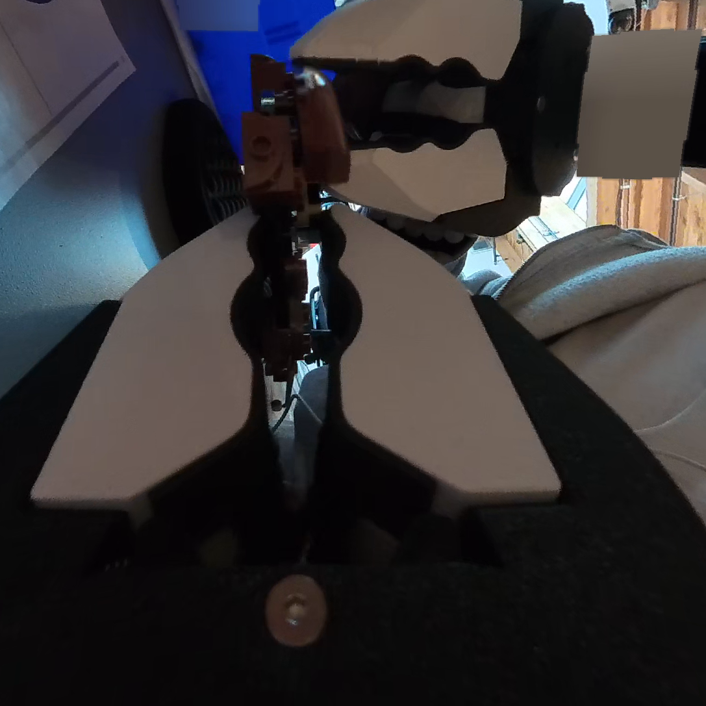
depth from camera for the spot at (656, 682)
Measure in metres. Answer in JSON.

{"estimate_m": 0.055}

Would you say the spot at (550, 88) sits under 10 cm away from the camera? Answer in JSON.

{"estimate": false}

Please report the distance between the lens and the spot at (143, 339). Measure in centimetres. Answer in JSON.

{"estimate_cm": 8.5}

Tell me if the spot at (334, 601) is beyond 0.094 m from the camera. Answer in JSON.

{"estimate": false}

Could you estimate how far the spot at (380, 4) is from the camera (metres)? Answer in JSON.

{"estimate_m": 0.125}

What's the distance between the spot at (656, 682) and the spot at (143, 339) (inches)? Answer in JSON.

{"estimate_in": 2.9}

